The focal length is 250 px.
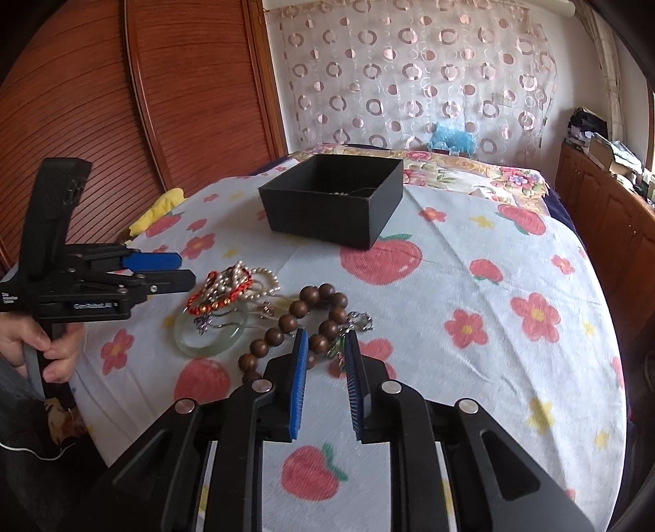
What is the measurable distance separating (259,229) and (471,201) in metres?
0.28

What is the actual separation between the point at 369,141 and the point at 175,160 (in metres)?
1.62

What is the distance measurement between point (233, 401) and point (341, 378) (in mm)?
95

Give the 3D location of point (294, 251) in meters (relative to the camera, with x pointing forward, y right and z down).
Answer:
(0.254, -0.032, -0.025)

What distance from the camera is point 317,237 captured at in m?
0.26

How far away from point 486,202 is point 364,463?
34.1 cm

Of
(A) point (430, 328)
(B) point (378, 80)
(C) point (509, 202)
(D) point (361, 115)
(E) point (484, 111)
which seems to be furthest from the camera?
(D) point (361, 115)

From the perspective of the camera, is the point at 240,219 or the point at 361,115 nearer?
the point at 240,219

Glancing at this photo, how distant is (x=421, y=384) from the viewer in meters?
0.14

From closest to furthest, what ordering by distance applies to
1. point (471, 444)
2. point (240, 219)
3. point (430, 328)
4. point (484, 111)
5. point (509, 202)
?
point (471, 444), point (430, 328), point (240, 219), point (509, 202), point (484, 111)

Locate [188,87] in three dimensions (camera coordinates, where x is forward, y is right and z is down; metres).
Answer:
(0.685, -0.557, -0.760)

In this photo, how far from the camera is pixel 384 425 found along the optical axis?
6.4 centimetres

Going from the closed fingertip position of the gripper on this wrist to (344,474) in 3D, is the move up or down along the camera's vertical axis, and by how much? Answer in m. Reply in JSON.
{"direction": "down", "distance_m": 0.070}

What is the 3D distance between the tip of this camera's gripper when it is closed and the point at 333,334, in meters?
0.04

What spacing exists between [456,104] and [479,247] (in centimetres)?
192.3

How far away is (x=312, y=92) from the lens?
5.726 ft

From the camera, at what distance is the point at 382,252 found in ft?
0.78

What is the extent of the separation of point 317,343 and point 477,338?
4.50 inches

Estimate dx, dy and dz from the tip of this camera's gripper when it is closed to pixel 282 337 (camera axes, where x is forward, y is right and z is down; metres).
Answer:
(0.041, -0.031, 0.006)

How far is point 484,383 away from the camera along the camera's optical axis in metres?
0.13

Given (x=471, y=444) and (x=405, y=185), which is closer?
(x=471, y=444)

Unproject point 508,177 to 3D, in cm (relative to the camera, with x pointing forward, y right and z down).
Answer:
(93.9, 90.6, -48.9)

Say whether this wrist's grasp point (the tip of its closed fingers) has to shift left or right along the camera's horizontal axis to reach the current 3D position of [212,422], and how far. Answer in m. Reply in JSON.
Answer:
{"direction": "left", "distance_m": 0.036}

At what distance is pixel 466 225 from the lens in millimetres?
255

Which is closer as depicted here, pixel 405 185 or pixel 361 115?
pixel 405 185

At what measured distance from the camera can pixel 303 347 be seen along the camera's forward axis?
4.04 inches

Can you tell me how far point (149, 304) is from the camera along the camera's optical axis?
0.732 ft
